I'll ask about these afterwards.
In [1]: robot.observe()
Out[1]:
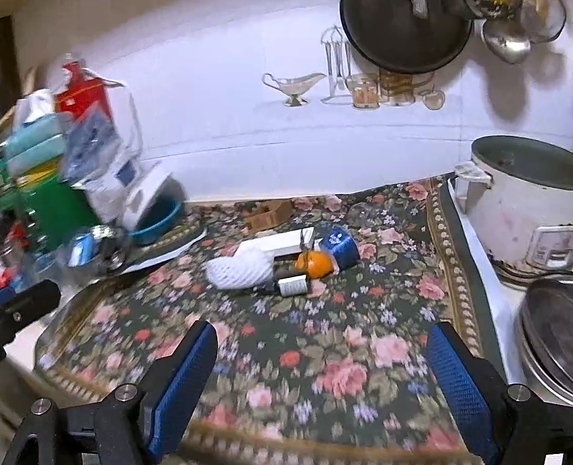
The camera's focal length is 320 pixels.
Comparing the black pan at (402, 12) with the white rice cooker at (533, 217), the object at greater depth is the black pan.
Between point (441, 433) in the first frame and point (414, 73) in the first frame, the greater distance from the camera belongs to point (414, 73) in the first frame.
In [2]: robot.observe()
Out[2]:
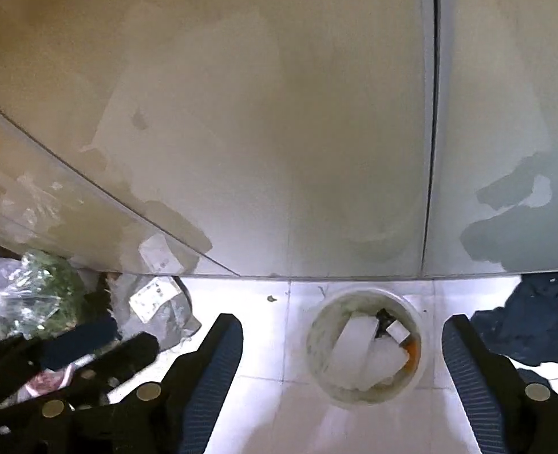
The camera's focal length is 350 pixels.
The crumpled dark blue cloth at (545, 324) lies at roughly 47.0 centimeters from the camera.
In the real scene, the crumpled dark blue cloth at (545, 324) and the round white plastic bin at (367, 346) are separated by 33.0 centimeters, point to point.
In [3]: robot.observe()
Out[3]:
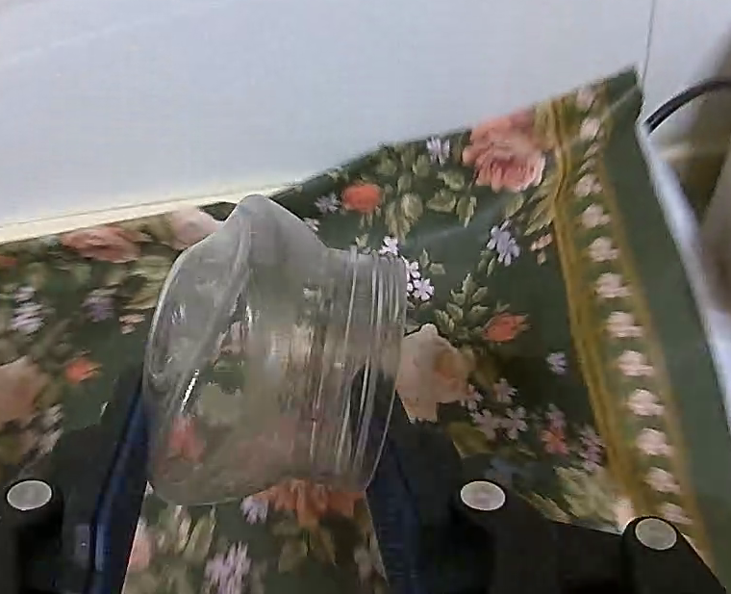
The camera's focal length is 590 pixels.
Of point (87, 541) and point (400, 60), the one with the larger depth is point (400, 60).
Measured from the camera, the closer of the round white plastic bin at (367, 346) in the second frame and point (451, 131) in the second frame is point (451, 131) in the second frame.
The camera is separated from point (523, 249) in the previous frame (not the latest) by 38.7 centimeters.
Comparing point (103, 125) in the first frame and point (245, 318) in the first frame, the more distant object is point (103, 125) in the first frame.
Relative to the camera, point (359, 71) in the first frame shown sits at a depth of 55.1 centimeters.
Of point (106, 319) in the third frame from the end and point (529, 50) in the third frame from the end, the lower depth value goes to point (529, 50) in the third frame from the end.
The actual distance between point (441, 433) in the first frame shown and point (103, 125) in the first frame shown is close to 81.3 centimeters.
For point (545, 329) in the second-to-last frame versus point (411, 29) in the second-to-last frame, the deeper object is point (545, 329) in the second-to-last frame.
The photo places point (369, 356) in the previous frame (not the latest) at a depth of 53.3 centimeters.
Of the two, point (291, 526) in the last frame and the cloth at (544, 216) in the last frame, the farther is the cloth at (544, 216) in the last frame.
